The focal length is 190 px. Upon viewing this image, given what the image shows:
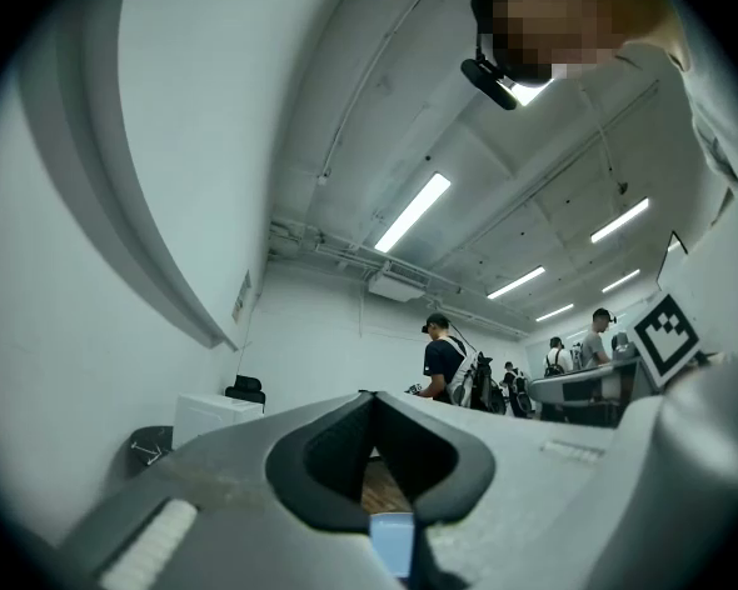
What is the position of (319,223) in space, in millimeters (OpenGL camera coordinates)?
(-710, 1038, -2556)

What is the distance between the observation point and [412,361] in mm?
3322

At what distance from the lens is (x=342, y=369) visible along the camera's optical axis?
8.862 feet

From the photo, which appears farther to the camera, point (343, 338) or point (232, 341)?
point (343, 338)

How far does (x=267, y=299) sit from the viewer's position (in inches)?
102.50

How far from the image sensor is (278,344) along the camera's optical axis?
2.421 m

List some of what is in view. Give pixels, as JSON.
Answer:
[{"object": "blue plate", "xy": [390, 544]}]

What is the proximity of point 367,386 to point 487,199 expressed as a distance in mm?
3298

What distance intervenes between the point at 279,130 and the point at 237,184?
2.443 ft

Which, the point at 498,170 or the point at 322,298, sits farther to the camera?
the point at 322,298

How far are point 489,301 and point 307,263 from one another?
4.519 metres

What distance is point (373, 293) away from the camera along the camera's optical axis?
141.55 inches

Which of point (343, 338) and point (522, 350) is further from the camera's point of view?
point (522, 350)

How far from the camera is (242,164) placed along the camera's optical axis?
853 millimetres

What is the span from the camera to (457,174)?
1.970 metres

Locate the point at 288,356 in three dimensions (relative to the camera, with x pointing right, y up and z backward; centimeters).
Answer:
(-112.0, -86.2, -241.9)

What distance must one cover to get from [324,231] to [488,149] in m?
2.233

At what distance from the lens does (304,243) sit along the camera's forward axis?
8.942 feet
